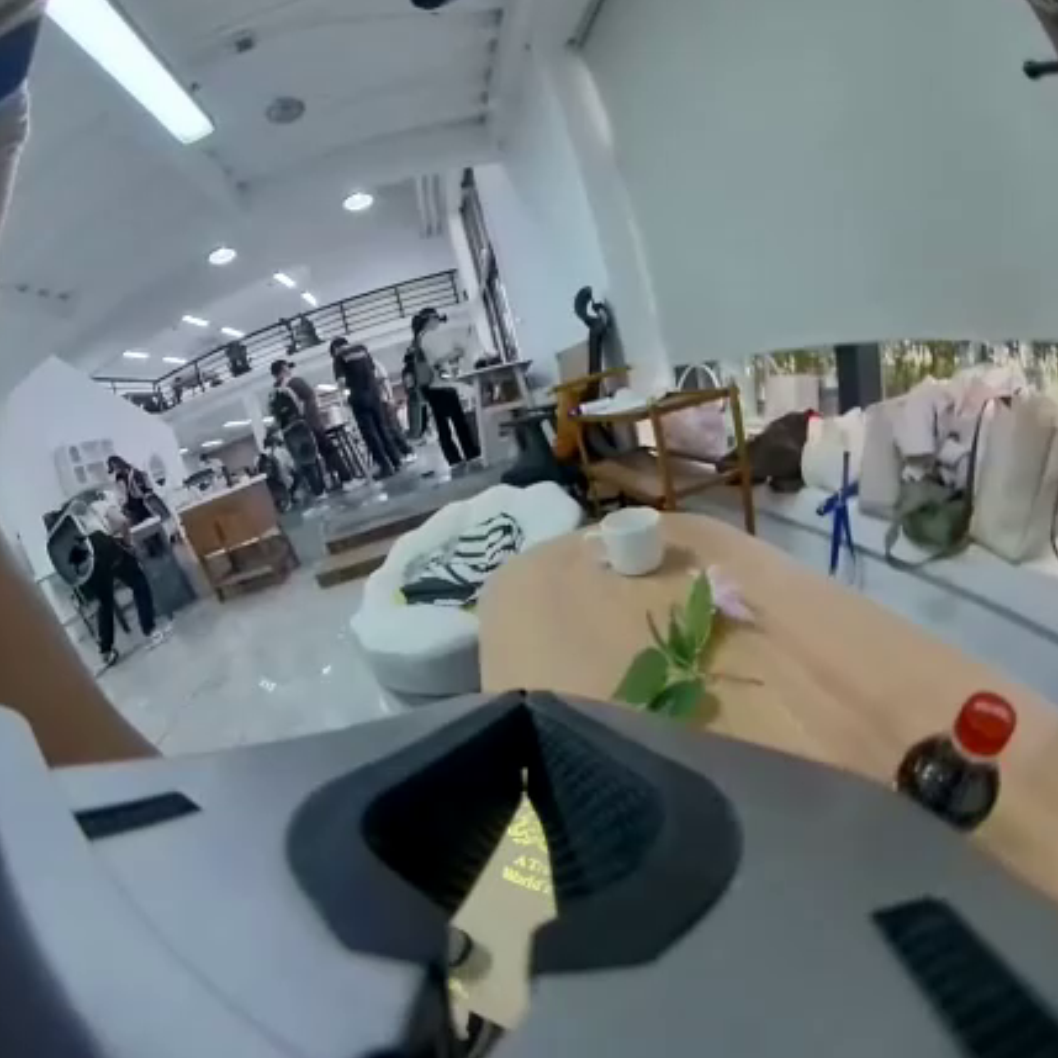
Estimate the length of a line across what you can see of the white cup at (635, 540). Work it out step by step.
Actual size ≈ 10.0 cm
Endpoints: (602, 547), (662, 536)
Size in pixels = √((662 - 602)² + (547 - 536)²) = 61 px
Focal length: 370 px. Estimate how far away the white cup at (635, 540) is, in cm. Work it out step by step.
Depth = focal length · actual size / size in pixels = 370 · 10.0 / 61 = 60.7 cm
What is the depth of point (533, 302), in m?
2.78
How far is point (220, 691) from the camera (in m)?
1.28
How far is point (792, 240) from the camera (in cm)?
79.4
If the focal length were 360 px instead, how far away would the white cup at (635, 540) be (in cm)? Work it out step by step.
Depth = focal length · actual size / size in pixels = 360 · 10.0 / 61 = 59.0 cm
